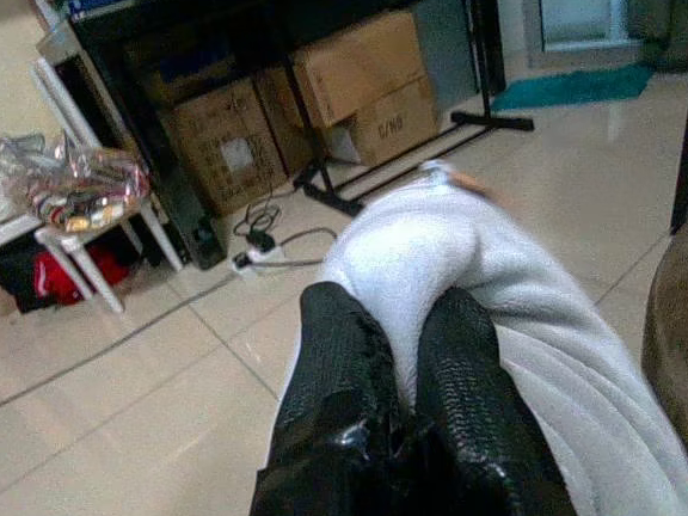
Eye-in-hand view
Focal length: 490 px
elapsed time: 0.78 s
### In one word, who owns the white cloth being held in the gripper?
Unknown

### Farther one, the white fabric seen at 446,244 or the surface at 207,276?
The surface at 207,276.

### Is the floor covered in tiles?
Yes, the floor is tiled.

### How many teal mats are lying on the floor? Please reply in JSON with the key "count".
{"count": 1}

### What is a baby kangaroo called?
A joey

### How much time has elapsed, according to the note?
0.78 seconds

